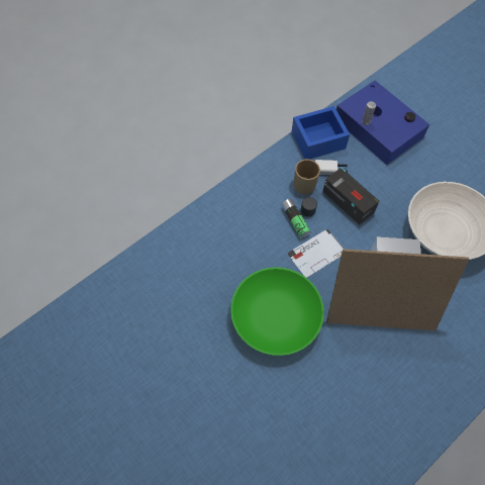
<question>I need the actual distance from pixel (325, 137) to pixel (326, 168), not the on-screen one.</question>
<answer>5.5cm.</answer>
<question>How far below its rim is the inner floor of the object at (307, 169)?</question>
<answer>4.6cm.</answer>
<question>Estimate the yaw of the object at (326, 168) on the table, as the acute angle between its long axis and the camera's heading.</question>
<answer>87 deg.</answer>
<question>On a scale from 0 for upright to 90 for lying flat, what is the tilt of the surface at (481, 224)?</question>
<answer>41 deg.</answer>
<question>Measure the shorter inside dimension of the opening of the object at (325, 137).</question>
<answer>5.6cm.</answer>
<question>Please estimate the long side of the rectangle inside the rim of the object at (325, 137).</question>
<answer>6.6cm.</answer>
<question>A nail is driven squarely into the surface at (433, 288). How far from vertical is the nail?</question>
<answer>71 deg.</answer>
